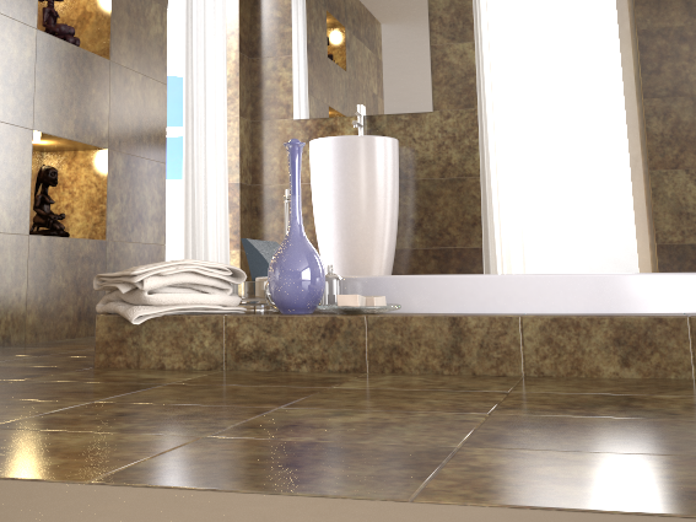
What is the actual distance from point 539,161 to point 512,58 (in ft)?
1.83

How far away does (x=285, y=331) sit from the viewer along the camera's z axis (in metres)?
2.49

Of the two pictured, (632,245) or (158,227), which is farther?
(632,245)

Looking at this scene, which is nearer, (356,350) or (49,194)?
(356,350)

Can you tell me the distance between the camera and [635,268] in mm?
7916

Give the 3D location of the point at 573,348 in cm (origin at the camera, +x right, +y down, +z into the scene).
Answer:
(47, 17, 234)

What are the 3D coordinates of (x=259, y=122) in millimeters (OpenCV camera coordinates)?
(-488, -762, 5872)

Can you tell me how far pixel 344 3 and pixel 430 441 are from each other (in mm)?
4630

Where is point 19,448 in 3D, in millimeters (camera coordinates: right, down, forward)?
(-407, 229, 1354)

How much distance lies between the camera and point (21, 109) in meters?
3.49

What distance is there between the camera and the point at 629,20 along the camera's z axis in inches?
217

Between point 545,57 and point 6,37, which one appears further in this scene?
point 545,57

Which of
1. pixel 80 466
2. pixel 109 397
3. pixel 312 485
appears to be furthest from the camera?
pixel 109 397

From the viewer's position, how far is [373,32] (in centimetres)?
572

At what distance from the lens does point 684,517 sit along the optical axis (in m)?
1.01

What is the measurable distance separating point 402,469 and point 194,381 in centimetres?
109

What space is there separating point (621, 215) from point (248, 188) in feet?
10.7

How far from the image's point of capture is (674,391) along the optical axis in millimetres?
2053

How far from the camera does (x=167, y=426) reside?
5.12 feet

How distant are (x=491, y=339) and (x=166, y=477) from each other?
51.6 inches

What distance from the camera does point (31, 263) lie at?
3.58 m

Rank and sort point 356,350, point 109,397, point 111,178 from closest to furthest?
point 109,397 < point 356,350 < point 111,178

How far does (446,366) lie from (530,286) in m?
0.27
